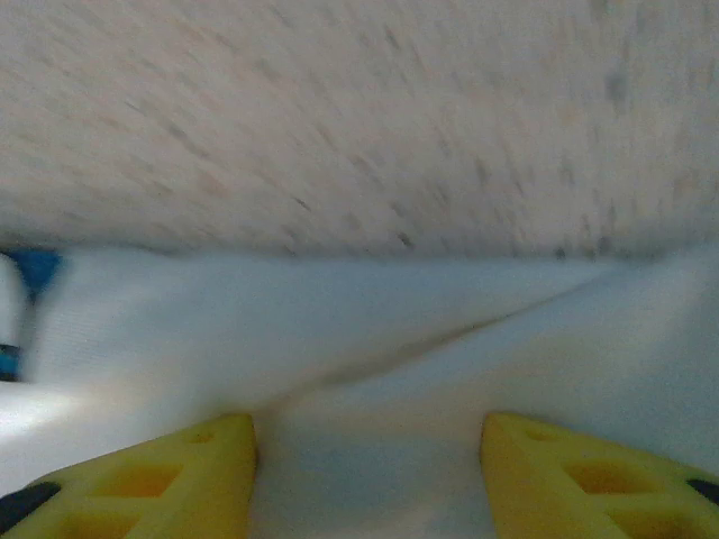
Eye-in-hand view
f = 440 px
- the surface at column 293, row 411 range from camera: 98 mm.
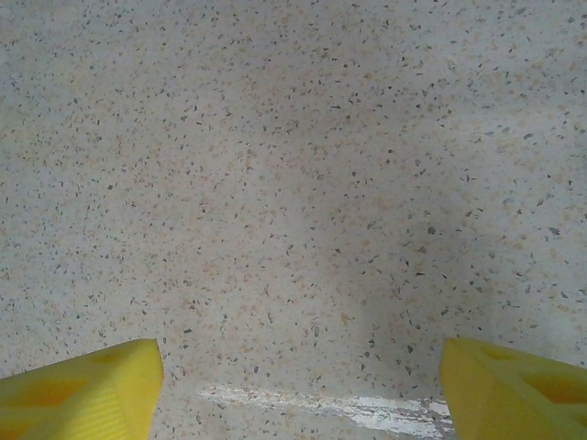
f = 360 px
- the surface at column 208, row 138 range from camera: 217 mm.
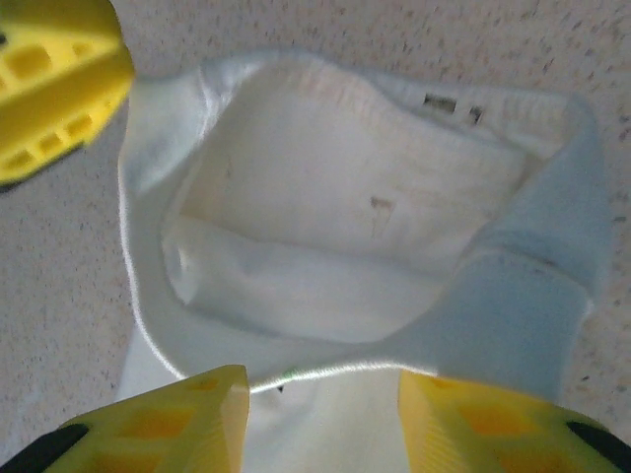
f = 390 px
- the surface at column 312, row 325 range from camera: 182 mm.
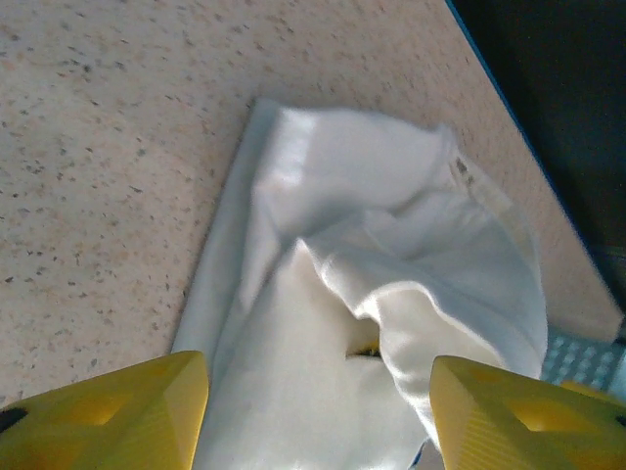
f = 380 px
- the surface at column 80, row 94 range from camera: 150 mm.
